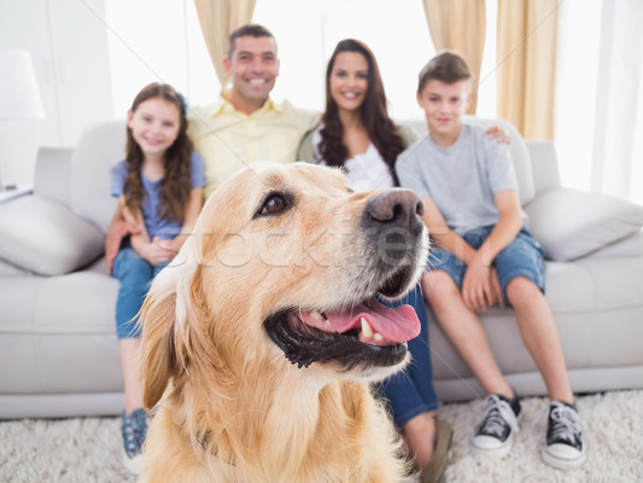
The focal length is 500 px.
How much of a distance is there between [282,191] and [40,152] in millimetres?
1923

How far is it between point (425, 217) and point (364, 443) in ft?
3.10

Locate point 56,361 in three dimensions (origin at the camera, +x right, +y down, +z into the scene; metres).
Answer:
(-0.88, 0.40, 1.67)

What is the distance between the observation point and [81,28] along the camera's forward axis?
4.09 metres

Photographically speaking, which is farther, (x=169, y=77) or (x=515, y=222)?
(x=169, y=77)

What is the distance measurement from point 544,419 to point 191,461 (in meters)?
1.22

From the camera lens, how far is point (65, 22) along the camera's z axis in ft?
13.4

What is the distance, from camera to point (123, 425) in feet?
4.99

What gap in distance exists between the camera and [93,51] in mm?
4068

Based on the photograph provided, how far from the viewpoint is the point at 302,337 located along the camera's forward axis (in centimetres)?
88

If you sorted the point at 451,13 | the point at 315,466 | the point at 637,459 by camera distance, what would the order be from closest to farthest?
the point at 315,466, the point at 637,459, the point at 451,13

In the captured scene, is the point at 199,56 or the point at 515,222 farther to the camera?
the point at 199,56

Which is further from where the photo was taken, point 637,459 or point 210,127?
point 210,127

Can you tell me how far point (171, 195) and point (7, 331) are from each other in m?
0.70

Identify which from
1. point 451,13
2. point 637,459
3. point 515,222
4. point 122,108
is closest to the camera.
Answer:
point 637,459

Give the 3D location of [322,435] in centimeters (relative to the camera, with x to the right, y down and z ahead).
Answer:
(0, 37, 97)

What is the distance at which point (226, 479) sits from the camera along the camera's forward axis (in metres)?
0.92

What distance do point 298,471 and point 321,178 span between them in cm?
56

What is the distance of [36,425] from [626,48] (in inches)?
170

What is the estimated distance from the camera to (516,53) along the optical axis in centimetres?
231

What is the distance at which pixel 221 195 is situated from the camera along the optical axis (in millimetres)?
958

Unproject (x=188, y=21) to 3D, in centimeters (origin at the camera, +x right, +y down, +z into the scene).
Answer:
(-62, -103, 235)

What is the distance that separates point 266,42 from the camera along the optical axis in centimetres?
172
